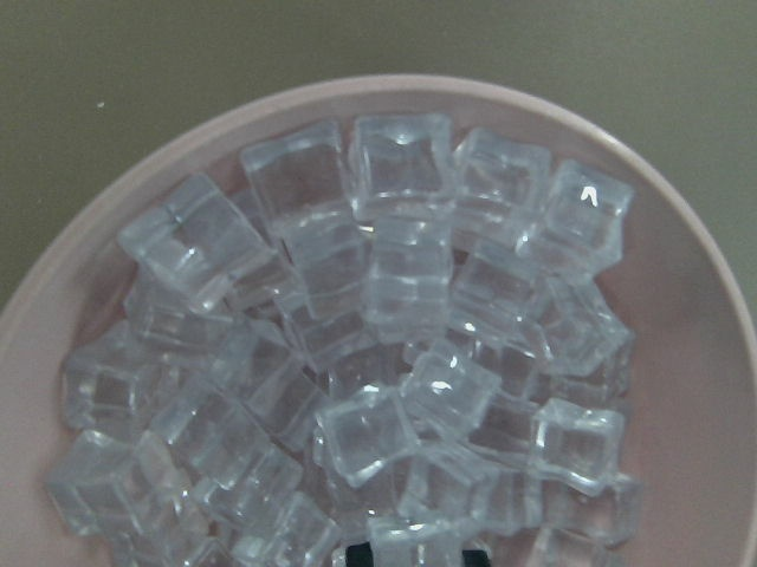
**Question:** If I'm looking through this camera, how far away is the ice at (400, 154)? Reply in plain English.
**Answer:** The camera is separated from the ice at (400, 154) by 13.9 centimeters.

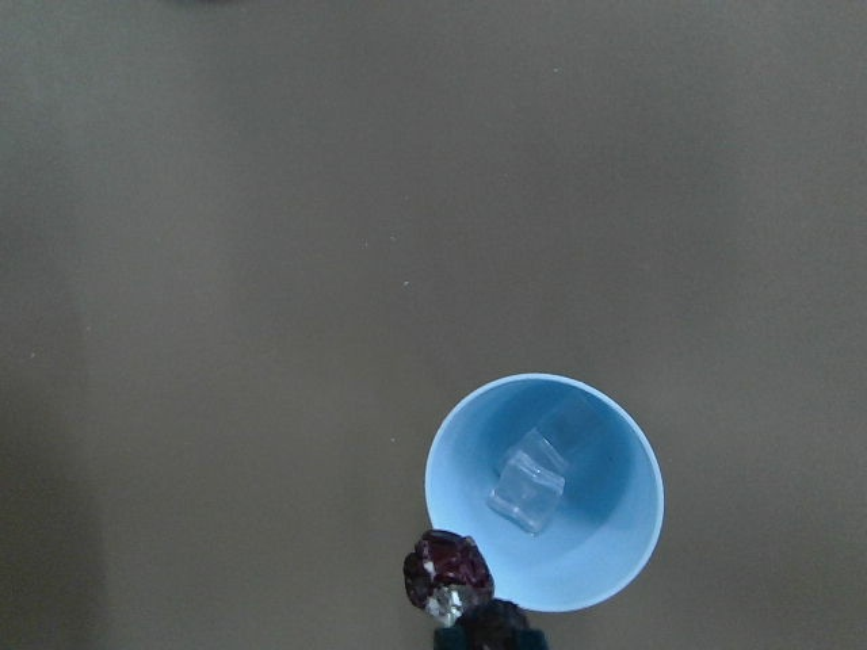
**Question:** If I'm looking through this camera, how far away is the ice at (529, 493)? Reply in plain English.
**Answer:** The camera is separated from the ice at (529, 493) by 27.0 centimeters.

